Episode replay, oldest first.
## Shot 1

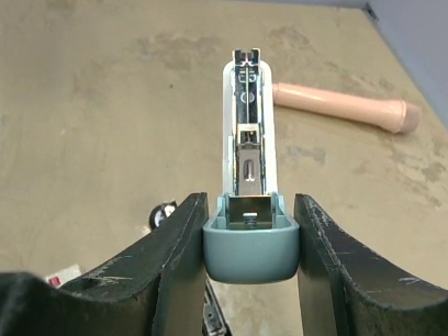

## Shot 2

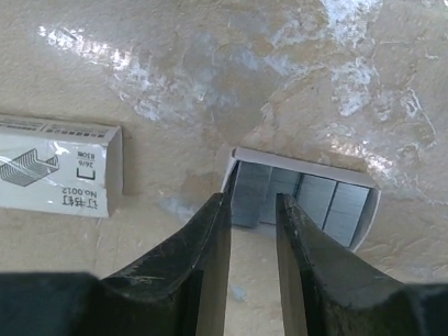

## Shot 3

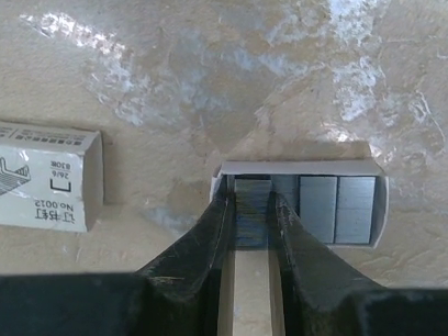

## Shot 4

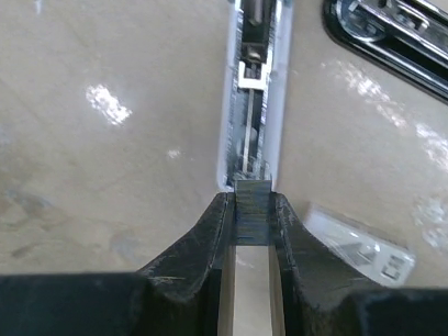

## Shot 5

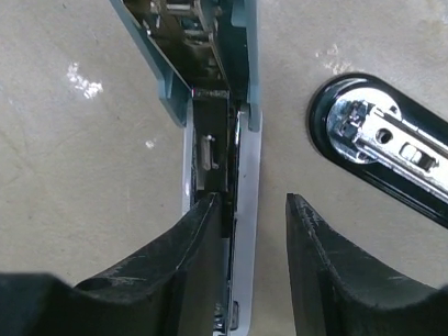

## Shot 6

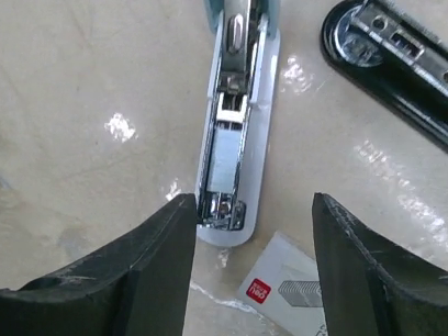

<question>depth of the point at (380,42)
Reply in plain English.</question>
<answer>From the lens, the point at (380,42) is about 166 mm away.</answer>
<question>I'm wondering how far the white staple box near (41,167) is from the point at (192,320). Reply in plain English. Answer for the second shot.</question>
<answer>The distance separating the point at (192,320) and the white staple box near (41,167) is roughly 105 mm.</answer>
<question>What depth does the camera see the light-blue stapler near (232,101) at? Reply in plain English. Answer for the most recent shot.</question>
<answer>The light-blue stapler near (232,101) appears at a camera distance of 180 mm.</answer>
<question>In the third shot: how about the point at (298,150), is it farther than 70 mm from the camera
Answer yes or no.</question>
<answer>Yes</answer>
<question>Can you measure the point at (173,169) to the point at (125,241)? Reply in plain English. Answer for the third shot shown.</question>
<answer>In the real scene, the point at (173,169) and the point at (125,241) are separated by 37 mm, point to point.</answer>
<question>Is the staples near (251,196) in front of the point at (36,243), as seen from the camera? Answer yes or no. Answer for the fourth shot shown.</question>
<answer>Yes</answer>
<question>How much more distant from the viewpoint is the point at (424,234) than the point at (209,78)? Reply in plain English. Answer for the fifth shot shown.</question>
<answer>The extra depth of the point at (424,234) over the point at (209,78) is 60 mm.</answer>
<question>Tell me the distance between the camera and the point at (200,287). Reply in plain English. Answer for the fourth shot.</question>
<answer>Seen from the camera, the point at (200,287) lies at a depth of 71 mm.</answer>
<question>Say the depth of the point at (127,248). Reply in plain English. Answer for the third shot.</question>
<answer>The point at (127,248) sits 174 mm from the camera.</answer>
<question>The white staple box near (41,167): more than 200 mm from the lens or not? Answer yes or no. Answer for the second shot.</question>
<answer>No</answer>
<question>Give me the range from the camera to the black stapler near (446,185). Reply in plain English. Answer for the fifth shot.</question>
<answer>Seen from the camera, the black stapler near (446,185) lies at a depth of 140 mm.</answer>
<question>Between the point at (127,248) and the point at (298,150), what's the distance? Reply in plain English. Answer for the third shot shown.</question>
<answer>Straight-line distance, the point at (127,248) to the point at (298,150): 77 mm.</answer>
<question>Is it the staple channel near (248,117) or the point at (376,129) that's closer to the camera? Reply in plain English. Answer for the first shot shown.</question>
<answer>Out of the staple channel near (248,117) and the point at (376,129), closest to the camera is the staple channel near (248,117).</answer>
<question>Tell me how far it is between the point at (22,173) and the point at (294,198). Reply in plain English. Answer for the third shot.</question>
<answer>The Euclidean distance from the point at (22,173) to the point at (294,198) measures 90 mm.</answer>
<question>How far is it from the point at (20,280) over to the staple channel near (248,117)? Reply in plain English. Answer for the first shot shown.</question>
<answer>As the crow flies, the point at (20,280) to the staple channel near (248,117) is 115 mm.</answer>
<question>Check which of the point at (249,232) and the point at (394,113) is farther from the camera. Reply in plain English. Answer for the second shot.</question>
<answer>Between the point at (249,232) and the point at (394,113), the one lying at greater depth is the point at (249,232).</answer>
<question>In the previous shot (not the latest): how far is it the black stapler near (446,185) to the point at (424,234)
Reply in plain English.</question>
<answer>The distance of the black stapler near (446,185) from the point at (424,234) is about 39 mm.</answer>
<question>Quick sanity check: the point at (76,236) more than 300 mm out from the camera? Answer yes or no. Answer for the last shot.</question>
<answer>No</answer>
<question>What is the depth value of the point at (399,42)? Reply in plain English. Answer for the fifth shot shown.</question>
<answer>The z-distance from the camera to the point at (399,42) is 159 mm.</answer>
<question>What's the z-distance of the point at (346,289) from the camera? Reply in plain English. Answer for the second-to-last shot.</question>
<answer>The estimated depth of the point at (346,289) from the camera is 68 mm.</answer>
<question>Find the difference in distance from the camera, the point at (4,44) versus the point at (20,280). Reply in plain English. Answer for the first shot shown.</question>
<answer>The depth of the point at (4,44) exceeds that of the point at (20,280) by 537 mm.</answer>
